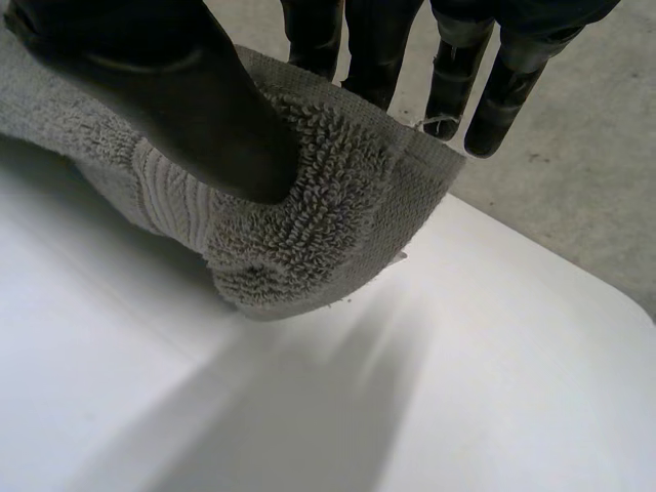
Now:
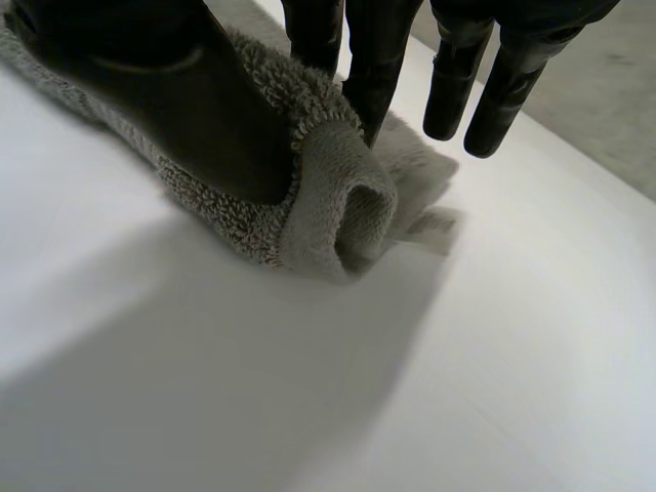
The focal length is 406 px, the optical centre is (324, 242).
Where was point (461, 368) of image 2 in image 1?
[443, 478]
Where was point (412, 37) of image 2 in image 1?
hidden
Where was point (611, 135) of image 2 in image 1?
[544, 219]
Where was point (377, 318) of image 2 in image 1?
[361, 441]
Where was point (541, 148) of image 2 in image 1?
[487, 237]
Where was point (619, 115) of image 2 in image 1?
[547, 201]
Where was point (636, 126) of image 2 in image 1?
[562, 210]
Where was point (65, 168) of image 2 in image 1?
[61, 338]
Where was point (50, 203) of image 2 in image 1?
[50, 377]
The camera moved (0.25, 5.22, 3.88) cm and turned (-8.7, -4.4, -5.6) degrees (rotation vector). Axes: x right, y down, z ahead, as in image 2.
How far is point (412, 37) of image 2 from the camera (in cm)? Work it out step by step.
In image 1: hidden, so can't triangulate
Estimated depth: about 58.7 cm
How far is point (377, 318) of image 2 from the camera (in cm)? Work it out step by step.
In image 1: (361, 441)
Lens distortion: small
Corrected for the turn = (361, 441) rotated by (8.7, 4.4, 5.6) degrees = (374, 375)
Shift in y = 375 - 318 = 57 px
Pixels from centre = 375 - 242 = 133 px
Depth = (focal length * move down - pixels from centre * move ahead) / shift = (406 * 5.22 - 133 * 3.88) / 57 = (2119.32 - 516.04) / 57 = 1603.28 / 57 = 28.1 cm
